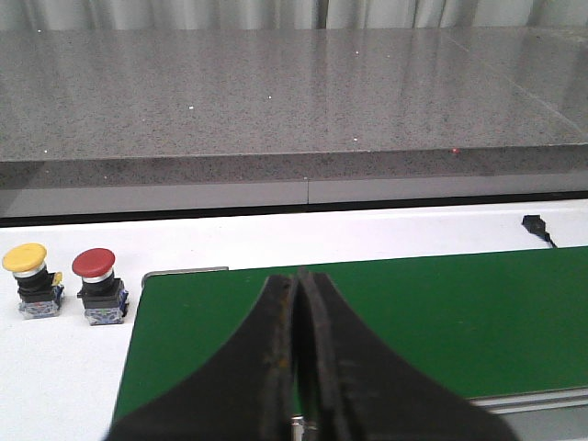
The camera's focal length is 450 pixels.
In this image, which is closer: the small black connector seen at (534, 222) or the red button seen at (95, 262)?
the red button
